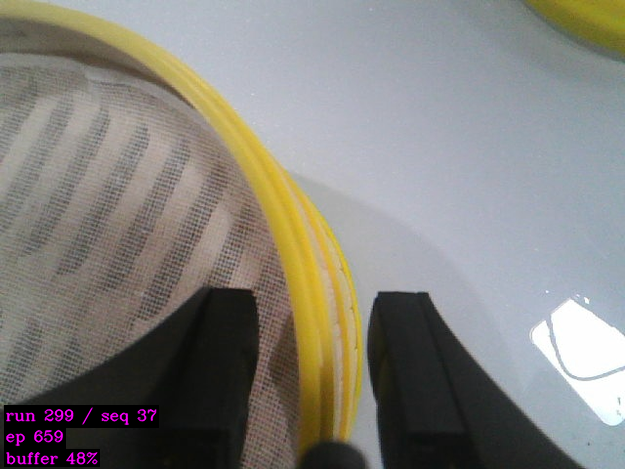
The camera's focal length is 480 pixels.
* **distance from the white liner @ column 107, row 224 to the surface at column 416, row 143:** 0.153m
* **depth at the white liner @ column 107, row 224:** 0.156m
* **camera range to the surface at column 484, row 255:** 0.230m
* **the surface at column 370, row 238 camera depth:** 0.238m
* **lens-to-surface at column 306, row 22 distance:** 0.262m
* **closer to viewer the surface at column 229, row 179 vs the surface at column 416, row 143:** the surface at column 229, row 179
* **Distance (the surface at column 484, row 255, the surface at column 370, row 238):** 0.055m
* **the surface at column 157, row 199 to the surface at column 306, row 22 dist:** 0.154m
